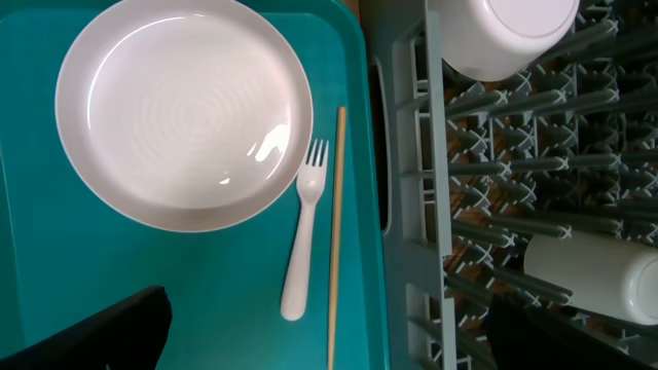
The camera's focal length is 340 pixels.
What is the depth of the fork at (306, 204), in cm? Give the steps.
True span ~ 15.9 cm
Edge pixels: (291, 320), (316, 140)
Apparent span = sqrt((316 - 291)**2 + (320 - 140)**2) = 182 px
Distance from the camera = focal length * true span / apparent span = 340 * 15.9 / 182 = 29.7 cm
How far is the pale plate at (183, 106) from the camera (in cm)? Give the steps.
True span ~ 18.6 cm
Edge pixels: (57, 115), (312, 115)
Apparent span = 312 - 57 = 255 px
Distance from the camera = focal length * true span / apparent span = 340 * 18.6 / 255 = 24.8 cm
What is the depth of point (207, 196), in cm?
27.5
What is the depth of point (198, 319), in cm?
28.1
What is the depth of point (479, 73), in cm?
27.6
